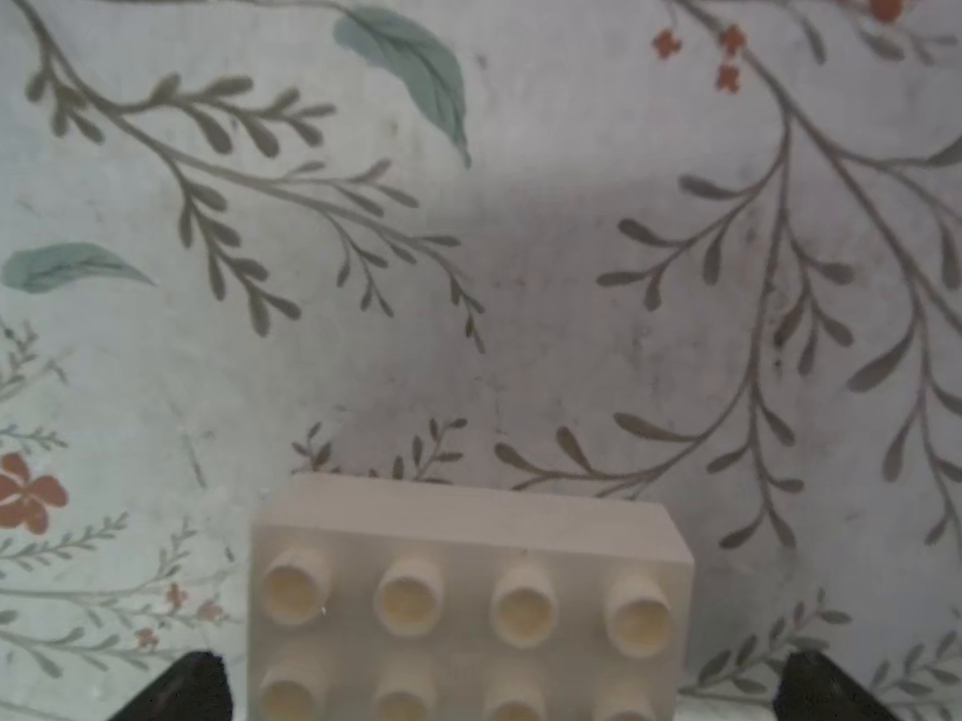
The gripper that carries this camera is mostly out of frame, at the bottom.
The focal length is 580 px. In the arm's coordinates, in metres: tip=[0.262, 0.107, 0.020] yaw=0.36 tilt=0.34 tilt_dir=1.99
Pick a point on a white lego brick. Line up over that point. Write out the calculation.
White lego brick: at (468, 621)
Spot straight below the gripper: (507, 689)
Error right in the picture ≈ -0.005 m
Error up in the picture ≈ 0.017 m
Picture right, in the arm's axes = (cos(yaw), sin(yaw)) = (cos(0.36), sin(0.36)) = (0.936, 0.352)
Picture up, in the arm's axes = (-sin(yaw), cos(yaw)) = (-0.352, 0.936)
Move = error right * picture right + error up * picture up = -0.005 * (0.936, 0.352) + 0.017 * (-0.352, 0.936) = (-0.011, 0.014) m
Target = tip + move = (0.262, 0.107) + (-0.011, 0.014) = (0.251, 0.121) m
Distance to move = sqrt((-0.011)^2 + 0.014^2) = 0.018 m
Lined up before moving (within 0.02 m)? 0.018 < 0.02, so yes
